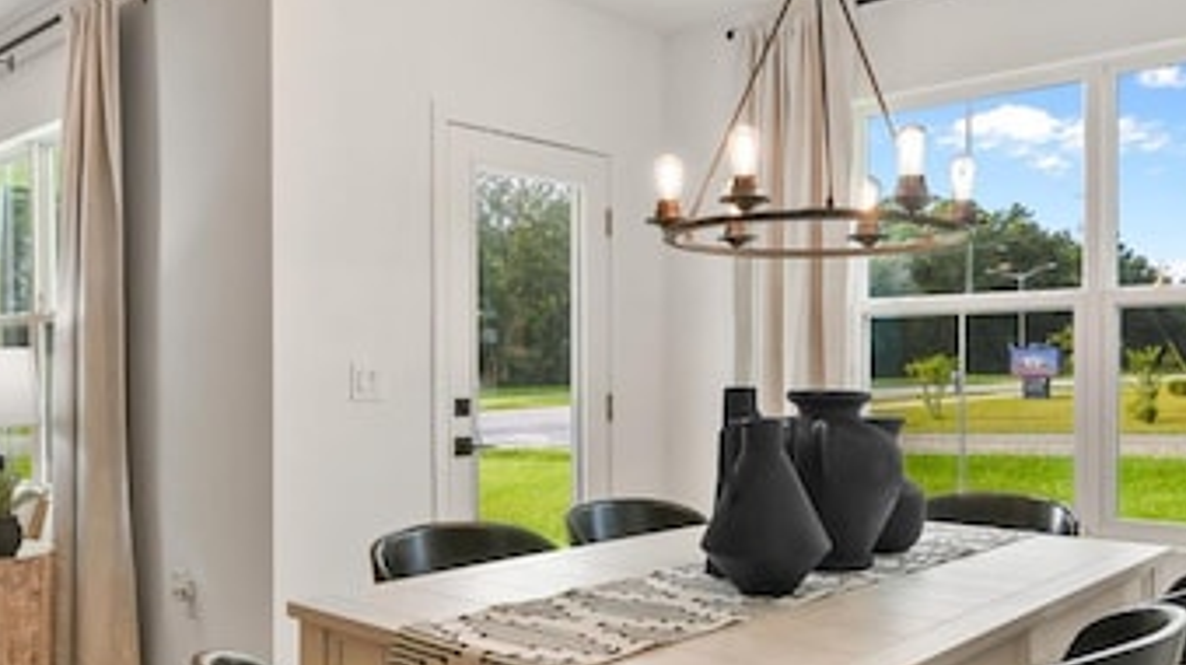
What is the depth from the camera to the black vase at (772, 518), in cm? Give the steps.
Opposite edges: (766, 417), (766, 599)
Real span across the line of sight ≈ 32.5 cm
Span in the image = 599 − 417 = 182 px
Focal length ≈ 1100 px
Depth = focal length × real span ÷ span in the image = 1100 × 32.5 ÷ 182 = 196.4 cm
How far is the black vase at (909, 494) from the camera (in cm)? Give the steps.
Opposite edges: (894, 416), (901, 554)
Real span across the line of sight ≈ 29.6 cm
Span in the image = √((901 − 894)² + (554 − 416)²) = 138 px
Depth = focal length × real span ÷ span in the image = 1100 × 29.6 ÷ 138 = 235.9 cm
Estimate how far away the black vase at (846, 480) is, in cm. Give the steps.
Opposite edges: (822, 389), (868, 569)
Real span across the line of sight ≈ 36.2 cm
Span in the image = √((868 − 822)² + (569 − 389)²) = 186 px
Depth = focal length × real span ÷ span in the image = 1100 × 36.2 ÷ 186 = 214.1 cm
